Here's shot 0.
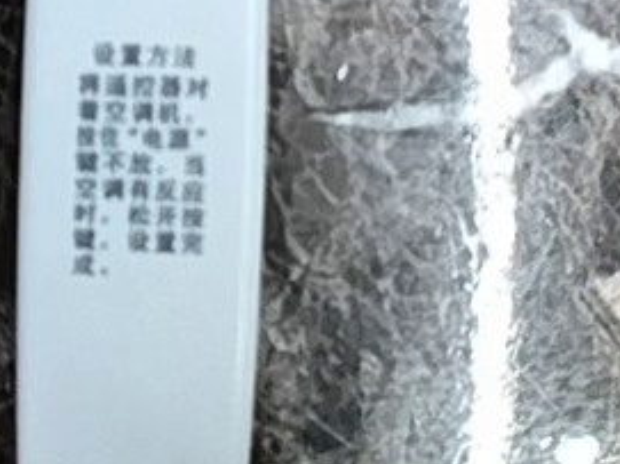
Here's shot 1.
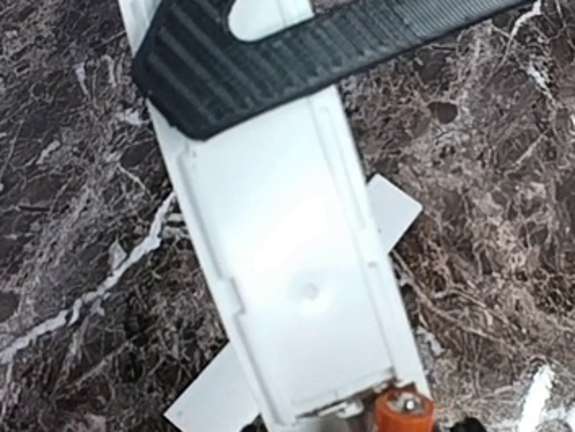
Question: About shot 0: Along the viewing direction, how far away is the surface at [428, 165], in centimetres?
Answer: 12.1

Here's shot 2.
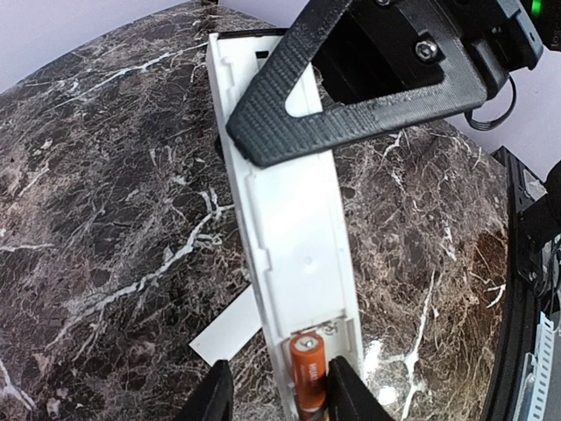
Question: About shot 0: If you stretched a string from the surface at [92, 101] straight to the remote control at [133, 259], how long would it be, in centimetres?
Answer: 1.8

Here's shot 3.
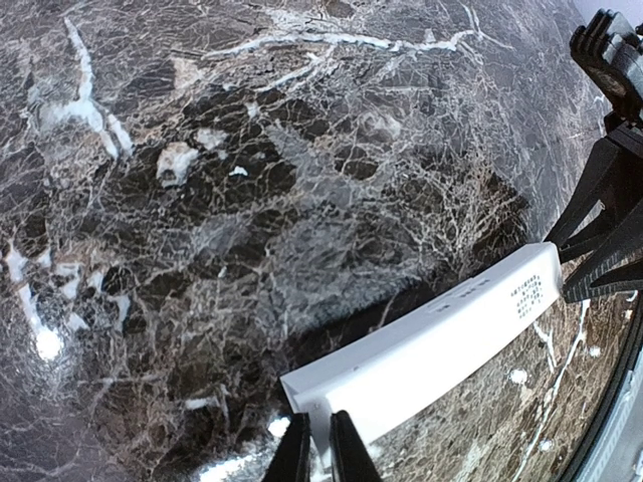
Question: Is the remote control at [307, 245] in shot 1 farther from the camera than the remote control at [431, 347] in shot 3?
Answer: No.

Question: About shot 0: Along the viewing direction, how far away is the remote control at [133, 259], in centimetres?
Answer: 8.7

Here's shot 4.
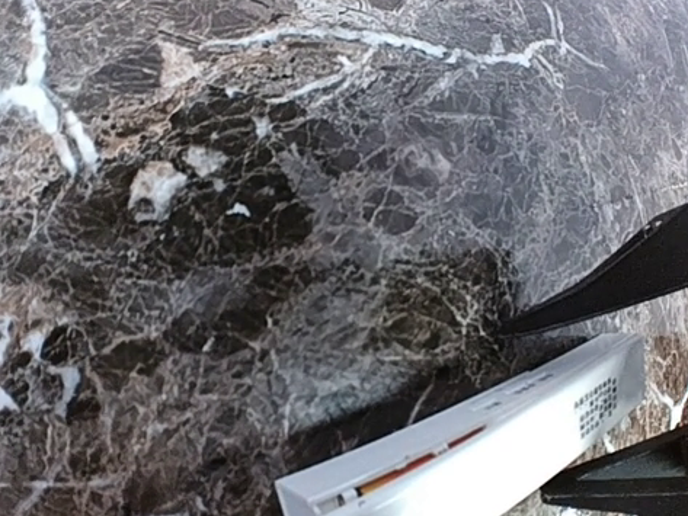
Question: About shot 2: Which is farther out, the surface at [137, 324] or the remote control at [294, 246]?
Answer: surface at [137, 324]

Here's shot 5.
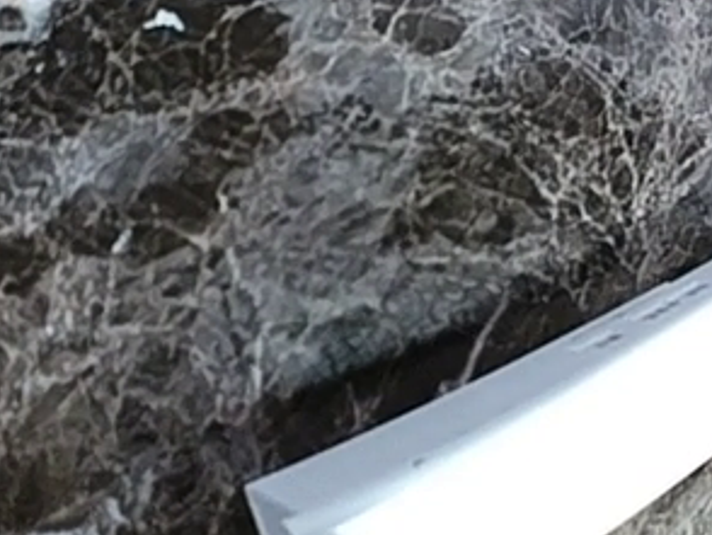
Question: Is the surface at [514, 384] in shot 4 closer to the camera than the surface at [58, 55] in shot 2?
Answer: Yes.

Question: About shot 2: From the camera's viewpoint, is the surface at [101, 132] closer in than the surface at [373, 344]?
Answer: No.

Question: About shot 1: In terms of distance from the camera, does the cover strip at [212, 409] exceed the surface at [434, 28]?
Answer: Yes.

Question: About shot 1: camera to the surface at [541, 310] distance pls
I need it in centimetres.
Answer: 25.2

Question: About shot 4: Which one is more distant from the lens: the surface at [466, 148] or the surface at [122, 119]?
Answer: surface at [466, 148]

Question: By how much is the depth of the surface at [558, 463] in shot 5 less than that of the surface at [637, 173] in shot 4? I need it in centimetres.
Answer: 12.1

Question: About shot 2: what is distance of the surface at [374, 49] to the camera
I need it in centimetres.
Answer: 9.4

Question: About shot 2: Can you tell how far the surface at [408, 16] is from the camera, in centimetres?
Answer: 6.9

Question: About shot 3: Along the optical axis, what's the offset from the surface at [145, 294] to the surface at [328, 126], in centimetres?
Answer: 3.2

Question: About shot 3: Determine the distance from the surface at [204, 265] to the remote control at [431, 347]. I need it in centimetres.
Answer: 8.2

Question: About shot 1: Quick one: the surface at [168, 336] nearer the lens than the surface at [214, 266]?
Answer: No.

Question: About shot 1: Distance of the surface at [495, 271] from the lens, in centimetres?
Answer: 25.9

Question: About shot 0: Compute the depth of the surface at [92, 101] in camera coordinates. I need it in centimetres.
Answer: 8.4

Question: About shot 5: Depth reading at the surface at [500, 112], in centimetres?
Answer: 15.4

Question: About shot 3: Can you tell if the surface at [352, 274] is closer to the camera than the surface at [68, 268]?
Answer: No.

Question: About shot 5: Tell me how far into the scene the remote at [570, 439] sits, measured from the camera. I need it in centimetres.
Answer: 12.7

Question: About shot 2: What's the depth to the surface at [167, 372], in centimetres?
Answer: 18.3

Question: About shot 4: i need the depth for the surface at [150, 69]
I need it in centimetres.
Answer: 12.1

